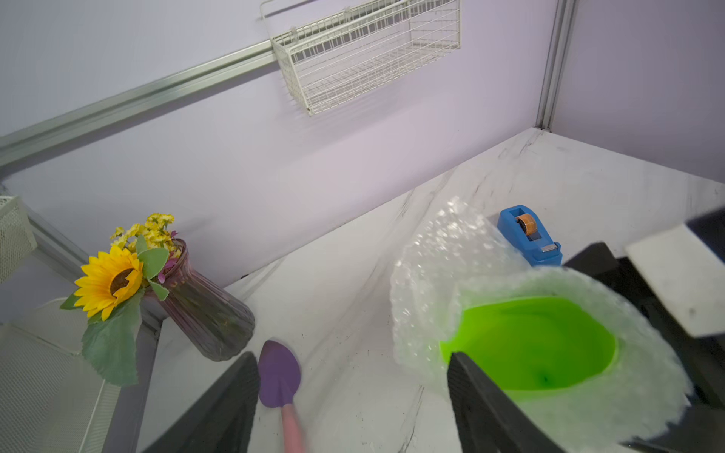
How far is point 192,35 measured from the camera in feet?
1.33

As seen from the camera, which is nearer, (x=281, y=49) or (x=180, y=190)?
(x=281, y=49)

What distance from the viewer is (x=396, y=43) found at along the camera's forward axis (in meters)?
0.51

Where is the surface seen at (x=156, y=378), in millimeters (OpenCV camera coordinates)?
(-382, 277, 483)

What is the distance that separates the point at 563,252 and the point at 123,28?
0.79m

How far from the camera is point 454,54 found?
0.58 m

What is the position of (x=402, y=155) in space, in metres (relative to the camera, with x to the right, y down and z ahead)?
(0.116, -0.164, 0.659)

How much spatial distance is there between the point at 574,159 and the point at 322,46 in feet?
2.12

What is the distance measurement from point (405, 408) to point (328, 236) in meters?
0.40

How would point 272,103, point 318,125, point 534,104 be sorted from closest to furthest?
point 272,103 → point 318,125 → point 534,104

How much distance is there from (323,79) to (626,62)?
2.323ft

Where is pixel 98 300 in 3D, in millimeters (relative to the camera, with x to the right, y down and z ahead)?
(-286, 80, 280)

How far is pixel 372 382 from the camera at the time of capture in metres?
0.39

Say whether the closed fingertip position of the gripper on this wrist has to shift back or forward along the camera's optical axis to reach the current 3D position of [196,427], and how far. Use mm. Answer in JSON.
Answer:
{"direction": "back", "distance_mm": 33}

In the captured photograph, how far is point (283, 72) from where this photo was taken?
0.45 meters

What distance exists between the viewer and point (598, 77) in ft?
2.13

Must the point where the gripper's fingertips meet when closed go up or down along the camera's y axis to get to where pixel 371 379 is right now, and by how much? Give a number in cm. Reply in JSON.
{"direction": "down", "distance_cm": 17.2}

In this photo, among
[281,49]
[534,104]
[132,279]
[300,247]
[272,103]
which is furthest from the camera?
[534,104]

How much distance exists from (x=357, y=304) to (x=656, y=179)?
66.0cm

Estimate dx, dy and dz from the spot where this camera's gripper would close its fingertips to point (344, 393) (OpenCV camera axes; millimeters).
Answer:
(-20, 190, 288)

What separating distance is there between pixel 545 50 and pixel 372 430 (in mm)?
904

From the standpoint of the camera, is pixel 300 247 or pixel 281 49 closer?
pixel 281 49

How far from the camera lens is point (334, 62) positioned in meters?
0.49

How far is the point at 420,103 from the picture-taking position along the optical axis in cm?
61.0

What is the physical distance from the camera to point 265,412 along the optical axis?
392mm

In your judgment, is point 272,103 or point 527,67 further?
point 527,67

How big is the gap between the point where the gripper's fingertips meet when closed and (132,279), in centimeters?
32.1
